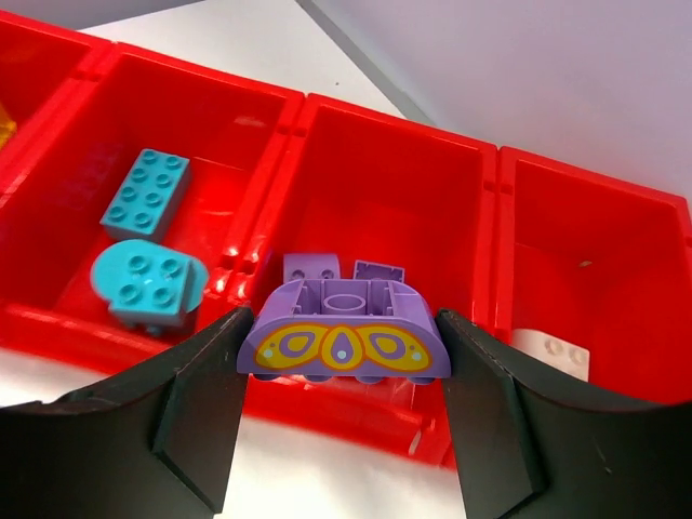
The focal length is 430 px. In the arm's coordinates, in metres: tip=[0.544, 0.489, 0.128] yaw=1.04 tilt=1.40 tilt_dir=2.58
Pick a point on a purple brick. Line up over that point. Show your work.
Purple brick: at (344, 346)
Where the gripper would land: (342, 317)
Error right in the picture ≈ -0.005 m
Error up in the picture ≈ -0.024 m
Picture right, in the arm's axes = (cos(yaw), sin(yaw)) = (cos(1.04), sin(1.04)) = (0.506, 0.862)
Picture up, in the arm's axes = (-sin(yaw), cos(yaw)) = (-0.862, 0.506)
Move = error right × picture right + error up × picture up = -0.005 × (0.506, 0.862) + (-0.024) × (-0.862, 0.506) = (0.018, -0.016) m
Target = tip + move = (0.544, 0.489) + (0.018, -0.016) = (0.562, 0.473) m
Length of the move = √(0.018² + (-0.016)²) = 0.024 m
Already lined up (within 0.02 m)? 0.024 ≥ 0.02, so no
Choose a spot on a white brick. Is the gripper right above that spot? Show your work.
White brick: at (551, 351)
Where the gripper would land: (342, 317)
Error right in the picture ≈ 0.147 m
Error up in the picture ≈ 0.027 m (measured in the arm's xy plane; from this camera angle, the point appears below the landing spot)
Picture right, in the arm's axes = (cos(yaw), sin(yaw)) = (cos(1.04), sin(1.04)) = (0.506, 0.862)
Picture up, in the arm's axes = (-sin(yaw), cos(yaw)) = (-0.862, 0.506)
Move = error right × picture right + error up × picture up = 0.147 × (0.506, 0.862) + 0.027 × (-0.862, 0.506) = (0.051, 0.140) m
Target = tip + move = (0.544, 0.489) + (0.051, 0.140) = (0.595, 0.629) m
Length of the move = √(0.051² + 0.140²) = 0.149 m
Lined up (within 0.02 m)? 0.149 ≥ 0.02, so no
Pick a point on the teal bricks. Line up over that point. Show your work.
Teal bricks: at (146, 195)
Where the gripper would land: (342, 317)
Error right in the picture ≈ -0.110 m
Error up in the picture ≈ 0.110 m
Picture right, in the arm's axes = (cos(yaw), sin(yaw)) = (cos(1.04), sin(1.04)) = (0.506, 0.862)
Picture up, in the arm's axes = (-sin(yaw), cos(yaw)) = (-0.862, 0.506)
Move = error right × picture right + error up × picture up = -0.110 × (0.506, 0.862) + 0.110 × (-0.862, 0.506) = (-0.150, -0.039) m
Target = tip + move = (0.544, 0.489) + (-0.150, -0.039) = (0.394, 0.450) m
Length of the move = √((-0.150)² + (-0.039)²) = 0.155 m
Already lined up (within 0.02 m)? 0.155 ≥ 0.02, so no
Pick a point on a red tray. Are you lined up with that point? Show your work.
Red tray: at (492, 184)
Where the gripper would land: (342, 317)
Error right in the picture ≈ 0.090 m
Error up in the picture ≈ 0.100 m
Picture right, in the arm's axes = (cos(yaw), sin(yaw)) = (cos(1.04), sin(1.04)) = (0.506, 0.862)
Picture up, in the arm's axes = (-sin(yaw), cos(yaw)) = (-0.862, 0.506)
Move = error right × picture right + error up × picture up = 0.090 × (0.506, 0.862) + 0.100 × (-0.862, 0.506) = (-0.041, 0.128) m
Target = tip + move = (0.544, 0.489) + (-0.041, 0.128) = (0.503, 0.617) m
Length of the move = √((-0.041)² + 0.128²) = 0.134 m
Lined up (within 0.02 m)? 0.134 ≥ 0.02, so no
